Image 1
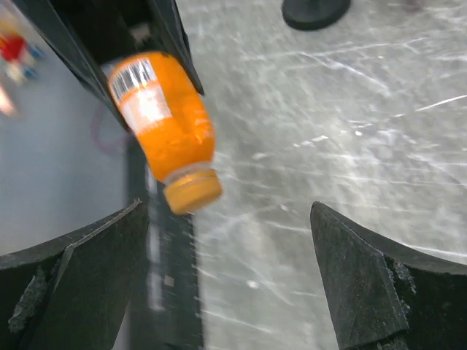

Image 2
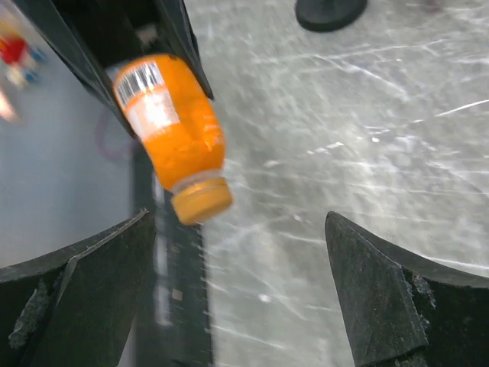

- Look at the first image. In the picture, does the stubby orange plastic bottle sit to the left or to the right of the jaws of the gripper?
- Left.
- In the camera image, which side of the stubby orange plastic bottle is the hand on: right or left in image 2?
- Right.
